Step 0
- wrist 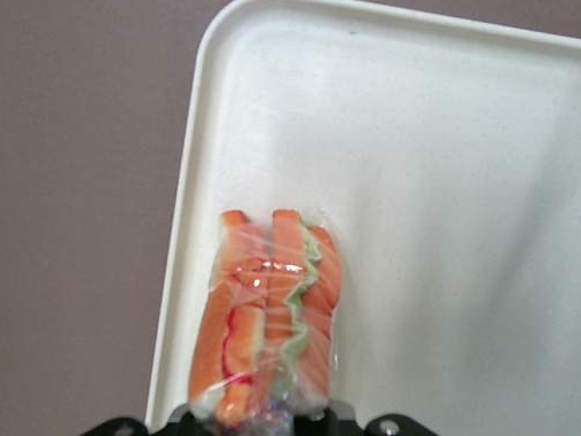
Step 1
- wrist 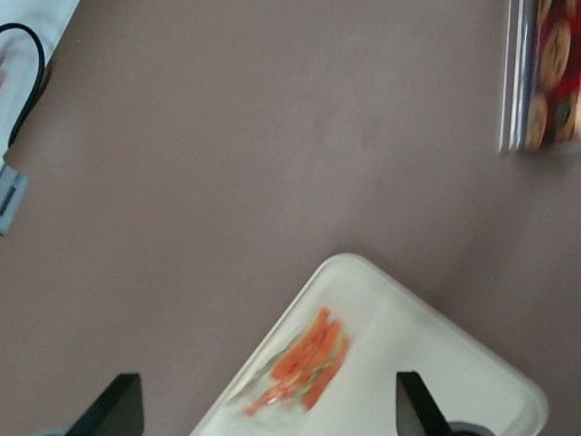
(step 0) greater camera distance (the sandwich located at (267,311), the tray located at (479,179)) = tray
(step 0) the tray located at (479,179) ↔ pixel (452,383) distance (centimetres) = 9.4
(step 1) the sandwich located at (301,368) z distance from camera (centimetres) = 45.3
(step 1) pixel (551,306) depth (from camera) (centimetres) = 41.4
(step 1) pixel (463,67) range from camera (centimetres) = 41.6
